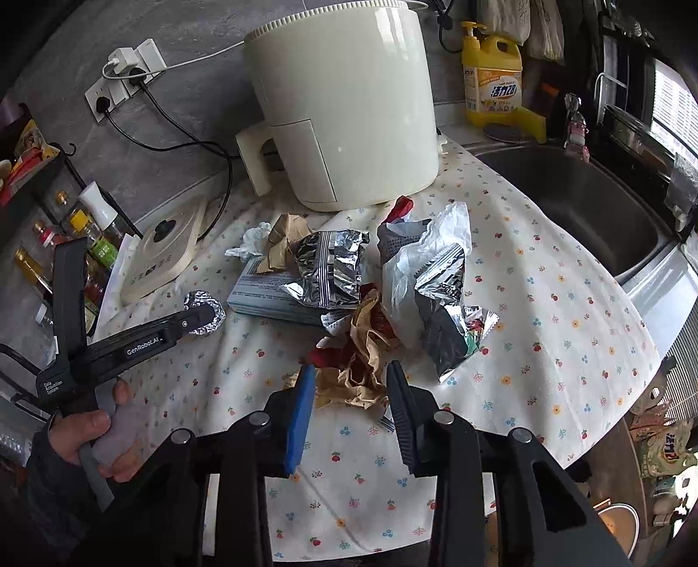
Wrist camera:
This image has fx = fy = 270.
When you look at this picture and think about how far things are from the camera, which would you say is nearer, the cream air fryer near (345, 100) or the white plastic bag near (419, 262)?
The white plastic bag, it seems.
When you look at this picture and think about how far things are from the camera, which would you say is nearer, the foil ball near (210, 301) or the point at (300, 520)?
The point at (300, 520), it seems.
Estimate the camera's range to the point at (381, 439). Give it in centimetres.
About 17.3 cm from the camera.
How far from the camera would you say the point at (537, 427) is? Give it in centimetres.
It's roughly 14.2 cm from the lens.
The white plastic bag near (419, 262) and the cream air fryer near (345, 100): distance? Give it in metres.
Roughly 0.179 m.
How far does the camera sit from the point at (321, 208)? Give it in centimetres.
I'd estimate 32.6 cm.
